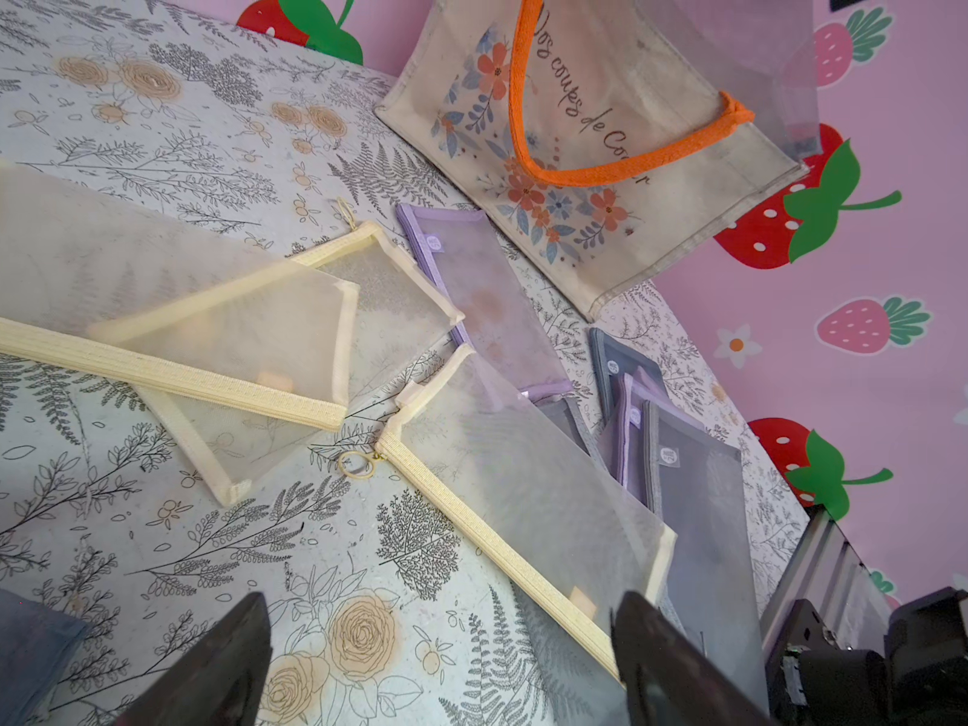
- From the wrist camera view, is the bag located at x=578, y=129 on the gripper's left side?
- no
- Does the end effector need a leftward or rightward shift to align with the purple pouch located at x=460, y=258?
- The answer is right.
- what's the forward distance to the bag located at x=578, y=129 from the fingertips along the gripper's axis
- Around 0.351 m forward.
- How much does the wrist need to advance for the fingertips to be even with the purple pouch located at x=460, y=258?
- 0.351 m in the pointing direction.
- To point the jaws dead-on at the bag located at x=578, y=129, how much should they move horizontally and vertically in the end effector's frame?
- The gripper should go 0.115 m right and 0.109 m up.
